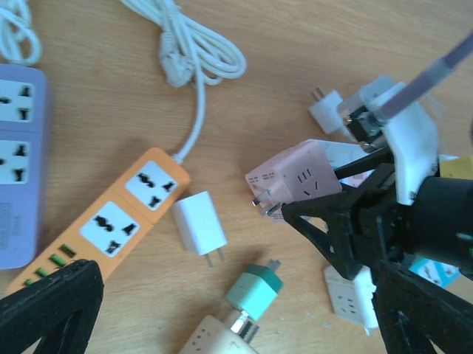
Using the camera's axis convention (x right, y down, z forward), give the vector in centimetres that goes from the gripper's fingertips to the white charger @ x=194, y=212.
(-3.4, -0.2, 15.2)
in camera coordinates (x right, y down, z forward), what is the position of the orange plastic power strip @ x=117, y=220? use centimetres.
(-9.6, 3.8, 23.7)
